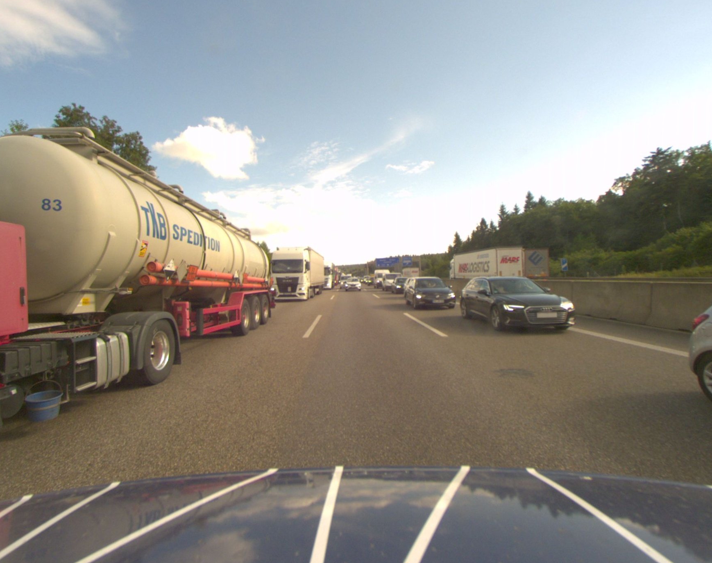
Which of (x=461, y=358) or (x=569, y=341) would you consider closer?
(x=461, y=358)

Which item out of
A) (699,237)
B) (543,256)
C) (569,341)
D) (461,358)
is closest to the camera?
(461,358)

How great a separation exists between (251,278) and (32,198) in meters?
7.87

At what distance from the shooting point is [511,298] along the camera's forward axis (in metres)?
10.5

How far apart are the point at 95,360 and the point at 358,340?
21.5ft

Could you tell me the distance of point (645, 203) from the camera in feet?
250

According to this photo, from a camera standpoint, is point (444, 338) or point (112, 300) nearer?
point (112, 300)

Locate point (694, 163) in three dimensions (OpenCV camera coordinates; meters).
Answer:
(68.41, -23.97, 78.94)

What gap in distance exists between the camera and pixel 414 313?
644 inches

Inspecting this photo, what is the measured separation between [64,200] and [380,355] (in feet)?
19.7

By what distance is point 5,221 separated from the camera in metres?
4.00

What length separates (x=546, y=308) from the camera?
9341mm

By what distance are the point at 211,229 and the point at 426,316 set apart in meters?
9.32

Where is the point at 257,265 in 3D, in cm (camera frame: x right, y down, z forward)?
(-343, -55, 1271)

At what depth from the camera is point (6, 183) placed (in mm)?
4129

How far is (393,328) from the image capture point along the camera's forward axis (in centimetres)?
1191

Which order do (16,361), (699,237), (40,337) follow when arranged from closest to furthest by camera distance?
(16,361)
(40,337)
(699,237)

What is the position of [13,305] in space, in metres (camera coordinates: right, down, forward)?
(-3.33, 0.24, 3.46)

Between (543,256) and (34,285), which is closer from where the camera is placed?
(34,285)

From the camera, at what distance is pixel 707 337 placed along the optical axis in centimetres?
438

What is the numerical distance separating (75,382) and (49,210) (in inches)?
79.5

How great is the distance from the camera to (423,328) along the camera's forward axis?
11767mm

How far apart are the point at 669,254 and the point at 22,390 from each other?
57.7 meters
